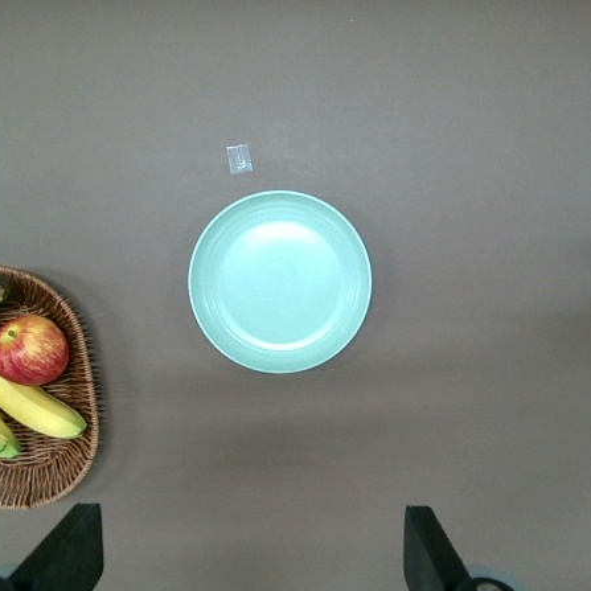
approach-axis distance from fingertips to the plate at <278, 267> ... 16 inches
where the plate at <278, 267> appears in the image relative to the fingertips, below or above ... above
